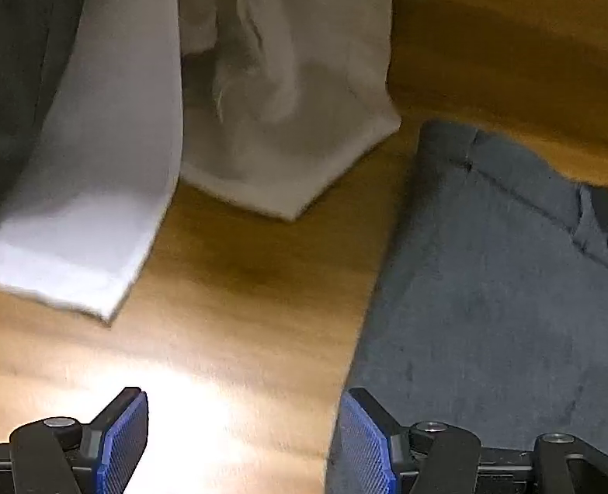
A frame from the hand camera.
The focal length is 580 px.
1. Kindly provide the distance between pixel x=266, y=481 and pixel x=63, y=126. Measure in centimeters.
About 21.0 cm.
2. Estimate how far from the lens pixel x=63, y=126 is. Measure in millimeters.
About 293 mm.
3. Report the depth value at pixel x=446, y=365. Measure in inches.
About 10.3 in.
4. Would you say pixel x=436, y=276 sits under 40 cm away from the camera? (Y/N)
Y.
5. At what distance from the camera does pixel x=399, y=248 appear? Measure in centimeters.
About 29.2 cm.
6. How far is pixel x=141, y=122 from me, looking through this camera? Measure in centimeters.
About 29.4 cm.
